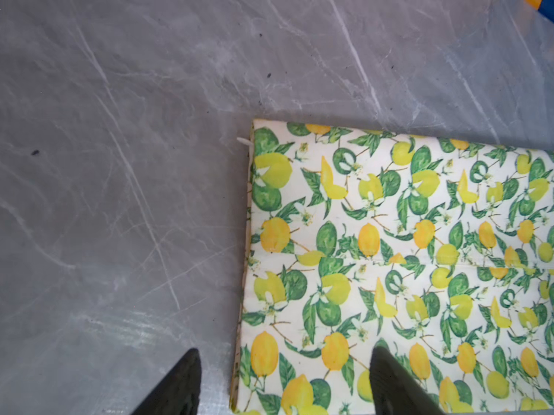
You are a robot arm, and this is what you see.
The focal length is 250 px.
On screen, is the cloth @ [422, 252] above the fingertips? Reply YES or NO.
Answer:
YES.
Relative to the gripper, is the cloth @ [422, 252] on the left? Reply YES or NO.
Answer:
NO
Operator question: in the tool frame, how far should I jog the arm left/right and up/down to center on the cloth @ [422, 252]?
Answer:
Move the gripper 11.2 centimeters right and 3.1 centimeters down.
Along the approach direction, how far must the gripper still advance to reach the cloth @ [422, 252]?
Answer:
That'd be 11.5 centimeters.
